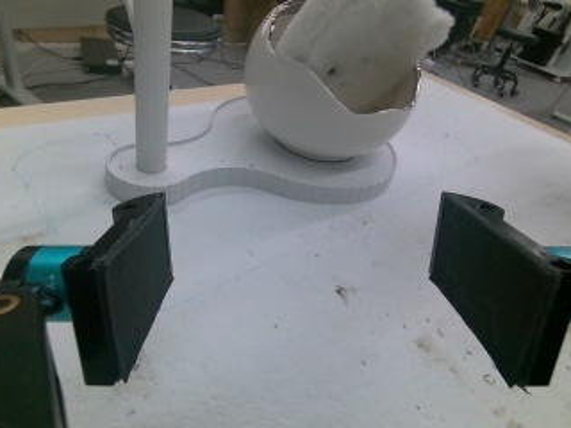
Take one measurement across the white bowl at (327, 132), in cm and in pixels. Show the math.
True size ≈ 12.5 cm
Edge pixels: (248, 50), (396, 132)
Size in the image = √((396 − 248)² + (132 − 50)²) = 169 px
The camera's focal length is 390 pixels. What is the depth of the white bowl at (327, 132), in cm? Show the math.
Distance from the camera = focal length × true size / size in the image = 390 × 12.5 / 169 = 28.8 cm
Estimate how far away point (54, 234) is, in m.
0.22
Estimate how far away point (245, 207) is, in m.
0.27
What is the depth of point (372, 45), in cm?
27.2
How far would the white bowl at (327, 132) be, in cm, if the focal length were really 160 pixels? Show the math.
Distance from the camera = focal length × true size / size in the image = 160 × 12.5 / 169 = 11.8 cm
